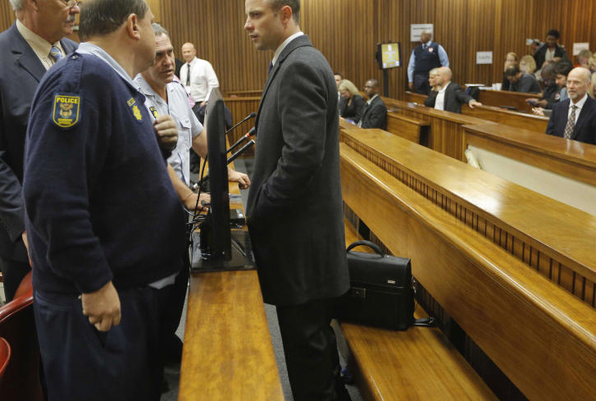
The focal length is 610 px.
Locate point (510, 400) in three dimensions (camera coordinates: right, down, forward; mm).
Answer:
(777, 732, 2220)

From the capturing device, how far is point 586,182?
3531 mm

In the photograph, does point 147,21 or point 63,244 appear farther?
point 147,21

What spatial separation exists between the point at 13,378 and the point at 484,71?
11.4 meters

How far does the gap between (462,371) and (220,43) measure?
9.64 m

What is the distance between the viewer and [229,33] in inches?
430

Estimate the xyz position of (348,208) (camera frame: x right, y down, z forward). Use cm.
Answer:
(37, 6, 447)

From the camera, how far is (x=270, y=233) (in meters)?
2.03

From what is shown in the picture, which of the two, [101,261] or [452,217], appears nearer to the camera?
[101,261]

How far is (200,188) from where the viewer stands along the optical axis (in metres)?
2.18

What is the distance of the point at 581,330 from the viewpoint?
1.41 m

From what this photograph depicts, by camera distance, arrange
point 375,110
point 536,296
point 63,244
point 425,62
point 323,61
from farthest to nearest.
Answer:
point 425,62 → point 375,110 → point 323,61 → point 536,296 → point 63,244

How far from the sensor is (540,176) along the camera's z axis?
4115 millimetres

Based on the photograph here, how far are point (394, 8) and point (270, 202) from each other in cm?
1018

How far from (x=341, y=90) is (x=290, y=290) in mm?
6153

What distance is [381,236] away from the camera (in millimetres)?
3150

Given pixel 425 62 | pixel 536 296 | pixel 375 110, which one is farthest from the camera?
pixel 425 62

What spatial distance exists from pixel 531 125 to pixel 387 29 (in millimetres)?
5680

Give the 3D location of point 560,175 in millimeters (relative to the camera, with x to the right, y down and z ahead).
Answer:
(1659, -155, 3836)

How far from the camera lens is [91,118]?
4.61ft

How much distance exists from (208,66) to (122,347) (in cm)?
729

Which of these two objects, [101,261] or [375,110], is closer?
[101,261]

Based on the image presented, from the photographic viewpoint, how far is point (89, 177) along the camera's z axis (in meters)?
1.44
